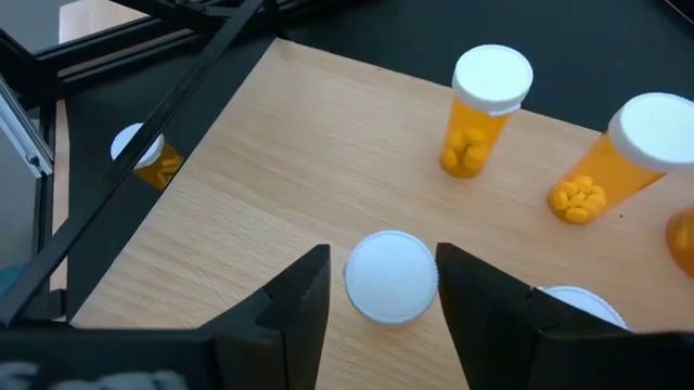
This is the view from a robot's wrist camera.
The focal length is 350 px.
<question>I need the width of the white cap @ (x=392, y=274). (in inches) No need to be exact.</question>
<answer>That'd be about 1 in.</answer>
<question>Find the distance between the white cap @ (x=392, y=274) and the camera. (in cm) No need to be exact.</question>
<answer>Roughly 10 cm from the viewpoint.</answer>
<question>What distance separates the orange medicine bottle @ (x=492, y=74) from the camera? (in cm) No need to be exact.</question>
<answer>Estimated at 12 cm.</answer>
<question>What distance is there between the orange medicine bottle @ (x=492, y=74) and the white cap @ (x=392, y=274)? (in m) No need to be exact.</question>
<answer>Estimated: 0.08 m.</answer>
